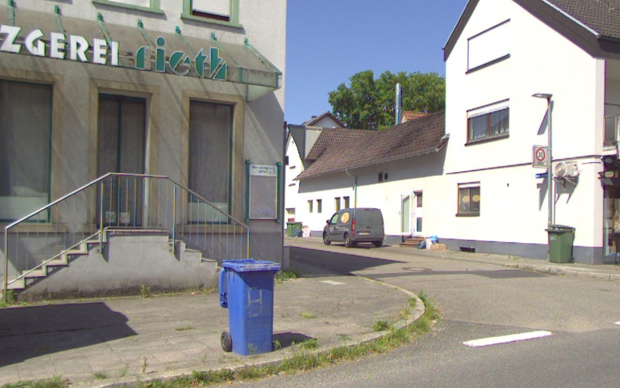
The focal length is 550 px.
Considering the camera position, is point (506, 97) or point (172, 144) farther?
point (506, 97)

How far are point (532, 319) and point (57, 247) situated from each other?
25.3 feet

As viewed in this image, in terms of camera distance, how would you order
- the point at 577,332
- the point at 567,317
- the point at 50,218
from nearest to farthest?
the point at 577,332 < the point at 567,317 < the point at 50,218

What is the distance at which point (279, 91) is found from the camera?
11.7m

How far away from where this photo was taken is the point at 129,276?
8804 millimetres

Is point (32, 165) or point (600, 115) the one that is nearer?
point (32, 165)

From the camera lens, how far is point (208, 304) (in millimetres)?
7998

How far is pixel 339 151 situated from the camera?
35787 millimetres

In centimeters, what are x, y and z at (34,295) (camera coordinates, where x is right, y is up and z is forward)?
(-418, -148, 809)

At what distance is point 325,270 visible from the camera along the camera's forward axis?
13.0 metres

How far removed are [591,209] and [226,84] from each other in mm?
11856

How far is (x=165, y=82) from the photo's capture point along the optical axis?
10463 mm

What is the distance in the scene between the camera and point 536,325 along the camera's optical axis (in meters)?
7.59

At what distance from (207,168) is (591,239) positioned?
12021mm

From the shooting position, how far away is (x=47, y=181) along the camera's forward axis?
9414mm

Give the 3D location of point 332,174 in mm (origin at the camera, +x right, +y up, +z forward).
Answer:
(1380, 1188, 35146)

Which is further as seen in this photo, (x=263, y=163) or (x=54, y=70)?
(x=263, y=163)

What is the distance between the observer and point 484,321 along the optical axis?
25.0ft

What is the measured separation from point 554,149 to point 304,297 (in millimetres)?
12548

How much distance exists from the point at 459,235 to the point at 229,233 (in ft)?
45.1

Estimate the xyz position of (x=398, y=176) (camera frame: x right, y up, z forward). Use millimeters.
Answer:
(4238, 794, 27015)

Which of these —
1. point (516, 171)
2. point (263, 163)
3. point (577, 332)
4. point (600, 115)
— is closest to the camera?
point (577, 332)

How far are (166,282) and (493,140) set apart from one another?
49.7ft
